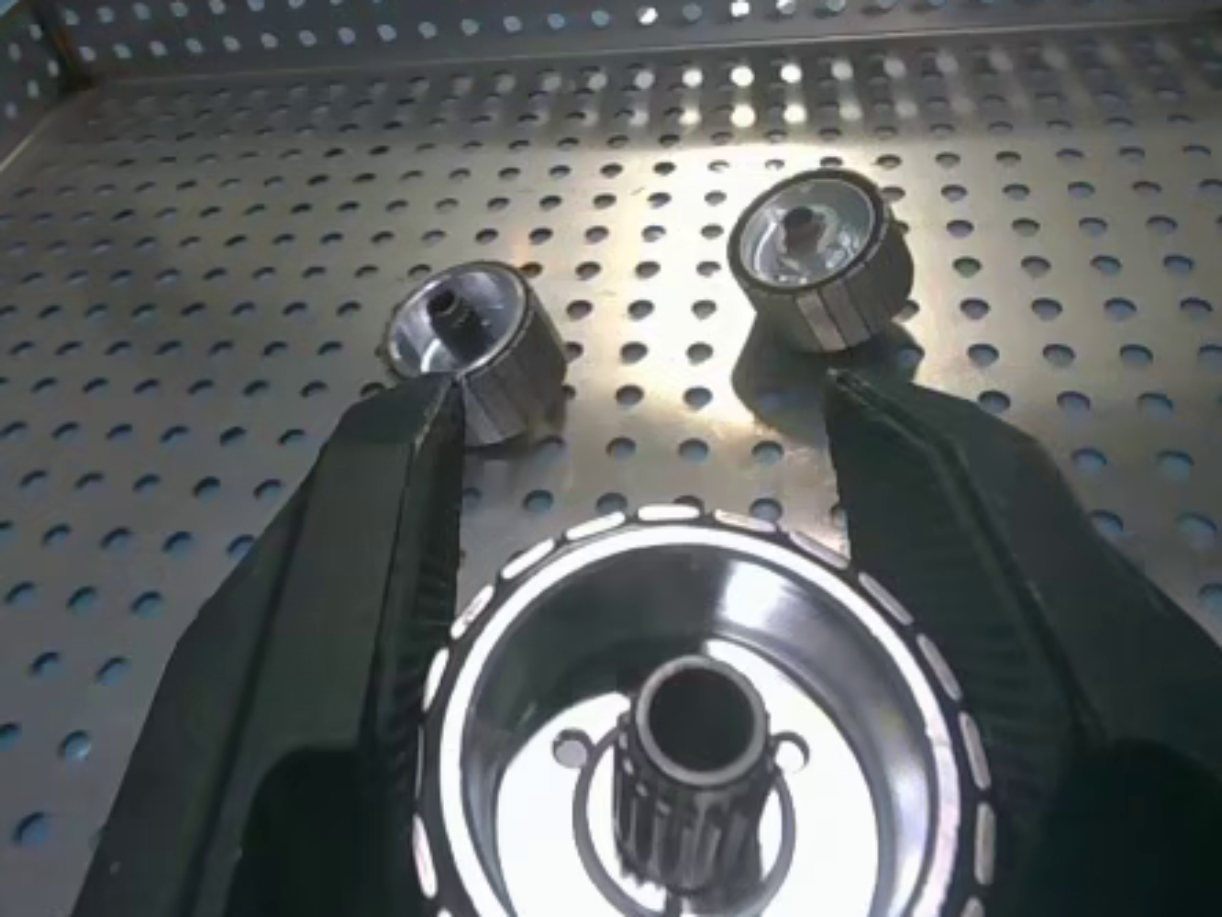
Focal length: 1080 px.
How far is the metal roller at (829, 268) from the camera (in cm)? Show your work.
Real size ≈ 3.9 cm
Opposite edges: (776, 185), (872, 336)
Size in the image = sqrt((872 - 776)^2 + (336 - 185)^2) = 179 px
Depth = focal length * real size / size in the image = 1080 * 3.9 / 179 = 23.5 cm
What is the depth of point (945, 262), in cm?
24.9
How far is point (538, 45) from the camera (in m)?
0.359
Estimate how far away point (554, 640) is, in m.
0.073
